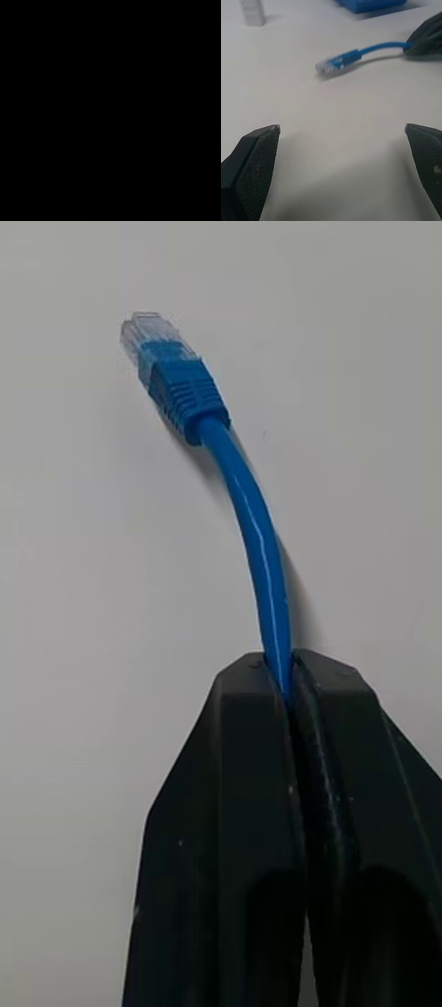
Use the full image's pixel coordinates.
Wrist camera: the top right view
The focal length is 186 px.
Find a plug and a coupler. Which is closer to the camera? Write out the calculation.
Plug: pixel (331, 65), depth ≈ 15.6 cm
Coupler: pixel (253, 11), depth ≈ 22.6 cm
Compare the depths: 15.6 < 22.6
Answer: plug
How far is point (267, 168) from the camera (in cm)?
8.1
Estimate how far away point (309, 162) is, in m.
0.11
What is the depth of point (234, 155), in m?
0.07
